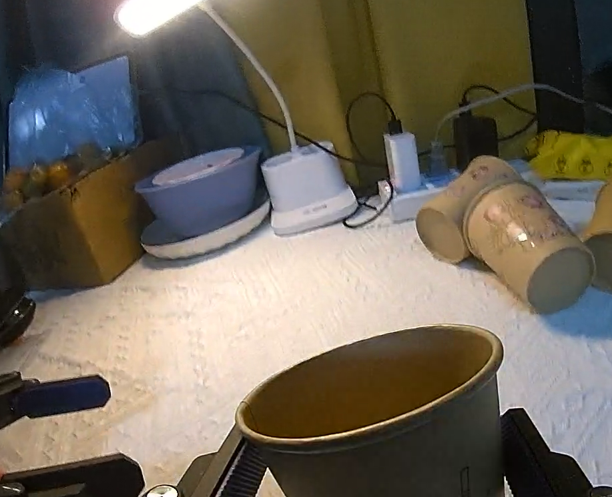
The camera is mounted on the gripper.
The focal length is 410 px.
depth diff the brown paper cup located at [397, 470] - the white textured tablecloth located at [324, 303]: -23.6 cm.
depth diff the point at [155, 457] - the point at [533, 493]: 13.7 cm.
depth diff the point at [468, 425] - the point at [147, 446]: -14.3 cm.
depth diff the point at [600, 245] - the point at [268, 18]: -22.6 cm.
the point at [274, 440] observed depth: 7.9 cm.
